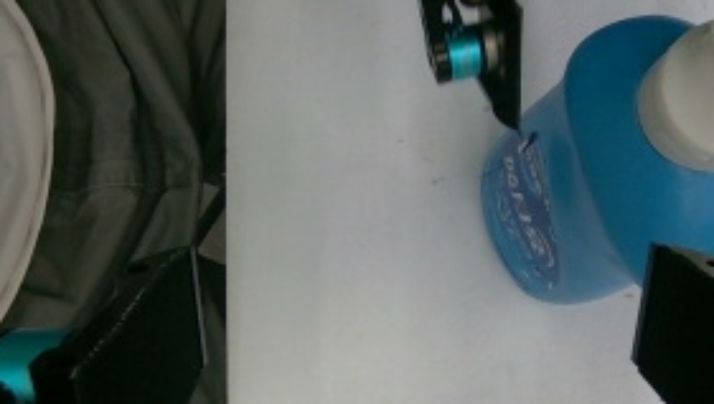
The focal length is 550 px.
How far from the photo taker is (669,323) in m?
0.091

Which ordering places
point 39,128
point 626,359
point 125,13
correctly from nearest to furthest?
point 626,359, point 39,128, point 125,13

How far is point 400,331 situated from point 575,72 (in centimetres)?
18.2

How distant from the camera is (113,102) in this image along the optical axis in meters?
0.361

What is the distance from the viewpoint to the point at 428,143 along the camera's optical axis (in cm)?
32.2

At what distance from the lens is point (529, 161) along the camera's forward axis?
0.700 ft

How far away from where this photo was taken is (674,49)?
5.12 inches

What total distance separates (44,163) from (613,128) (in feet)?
0.996

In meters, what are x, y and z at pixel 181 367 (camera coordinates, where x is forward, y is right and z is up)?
(0.091, -0.029, -0.028)

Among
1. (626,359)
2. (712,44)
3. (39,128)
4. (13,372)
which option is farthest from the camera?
(39,128)

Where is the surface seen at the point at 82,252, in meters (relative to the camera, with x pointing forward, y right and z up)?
(0.340, -0.170, -0.032)

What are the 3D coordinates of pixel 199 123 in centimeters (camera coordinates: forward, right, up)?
(38.3, -10.8, 5.3)

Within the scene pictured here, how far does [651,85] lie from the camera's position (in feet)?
0.445

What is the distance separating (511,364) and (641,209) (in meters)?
0.171

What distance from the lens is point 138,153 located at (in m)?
0.364

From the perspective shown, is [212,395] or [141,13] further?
[141,13]

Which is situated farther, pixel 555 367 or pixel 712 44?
pixel 555 367

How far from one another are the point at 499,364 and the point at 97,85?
30.2 centimetres

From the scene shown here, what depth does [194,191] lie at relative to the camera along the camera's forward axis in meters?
0.371

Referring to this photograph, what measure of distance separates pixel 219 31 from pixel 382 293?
0.210 m

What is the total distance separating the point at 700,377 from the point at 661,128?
0.234 feet

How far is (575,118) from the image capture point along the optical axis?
160 mm

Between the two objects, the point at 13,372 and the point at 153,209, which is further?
the point at 153,209
